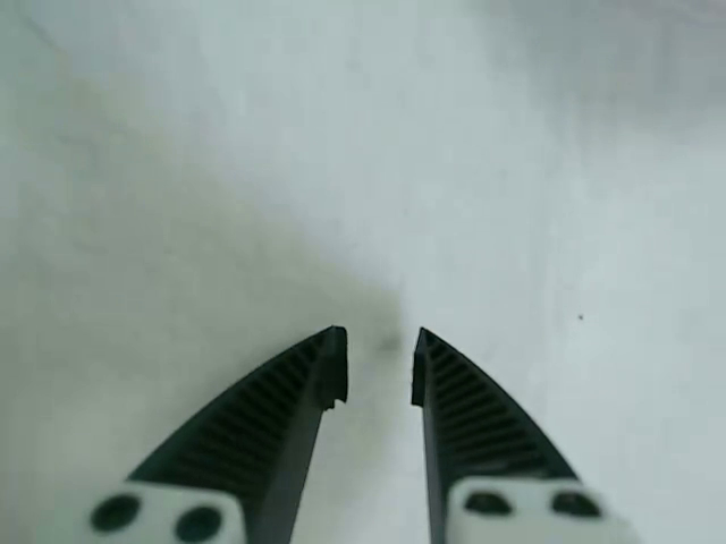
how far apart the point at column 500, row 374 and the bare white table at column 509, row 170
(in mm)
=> 54 mm.
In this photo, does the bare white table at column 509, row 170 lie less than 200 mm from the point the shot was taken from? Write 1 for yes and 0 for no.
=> 1
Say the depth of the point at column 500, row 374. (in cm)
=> 13.7 cm.
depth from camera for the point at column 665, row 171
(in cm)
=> 13.4 cm.
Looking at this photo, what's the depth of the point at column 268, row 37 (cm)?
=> 12.5 cm.
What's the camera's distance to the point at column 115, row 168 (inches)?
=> 5.0 in.
